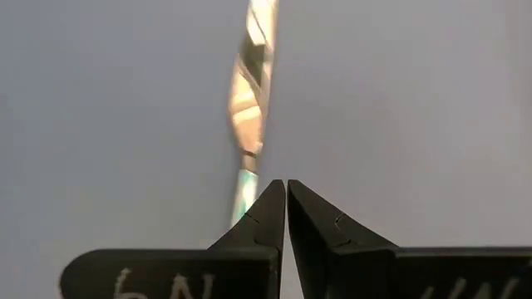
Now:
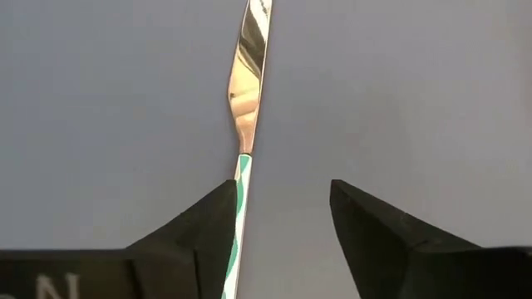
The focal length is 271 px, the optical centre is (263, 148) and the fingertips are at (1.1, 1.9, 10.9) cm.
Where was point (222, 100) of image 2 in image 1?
[223, 107]
